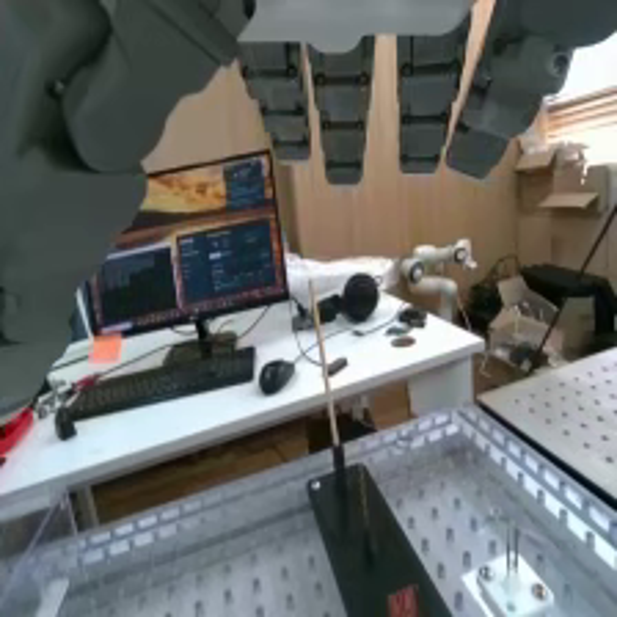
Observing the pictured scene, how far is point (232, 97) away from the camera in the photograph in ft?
8.29

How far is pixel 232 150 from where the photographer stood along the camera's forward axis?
256.3cm

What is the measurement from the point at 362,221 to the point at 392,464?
2.35 m

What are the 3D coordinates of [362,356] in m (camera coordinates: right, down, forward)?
(0.114, 0.086, 0.870)

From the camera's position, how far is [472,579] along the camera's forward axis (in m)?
0.29

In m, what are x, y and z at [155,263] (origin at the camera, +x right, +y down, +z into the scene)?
(-0.423, -0.090, 1.015)

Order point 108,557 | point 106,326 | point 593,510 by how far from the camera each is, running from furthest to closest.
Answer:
point 106,326, point 108,557, point 593,510

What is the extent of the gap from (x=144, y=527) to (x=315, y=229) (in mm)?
2270

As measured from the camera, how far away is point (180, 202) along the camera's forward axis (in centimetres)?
101.5

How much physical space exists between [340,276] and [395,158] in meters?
1.79

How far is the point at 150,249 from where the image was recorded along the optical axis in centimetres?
101.2

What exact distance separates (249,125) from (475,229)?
6.030 feet

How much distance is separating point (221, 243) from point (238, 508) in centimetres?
70.9

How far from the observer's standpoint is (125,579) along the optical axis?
34.5cm

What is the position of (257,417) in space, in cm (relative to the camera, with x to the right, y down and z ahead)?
(-10.6, 15.9, 72.5)

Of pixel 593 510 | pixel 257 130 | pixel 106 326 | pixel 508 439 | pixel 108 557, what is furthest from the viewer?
pixel 257 130

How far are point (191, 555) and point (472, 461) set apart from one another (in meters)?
0.30

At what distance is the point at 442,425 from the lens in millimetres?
476

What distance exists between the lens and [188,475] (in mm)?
1992

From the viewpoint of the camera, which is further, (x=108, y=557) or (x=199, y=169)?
(x=199, y=169)

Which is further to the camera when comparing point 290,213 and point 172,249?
point 290,213

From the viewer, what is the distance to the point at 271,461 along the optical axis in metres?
1.98
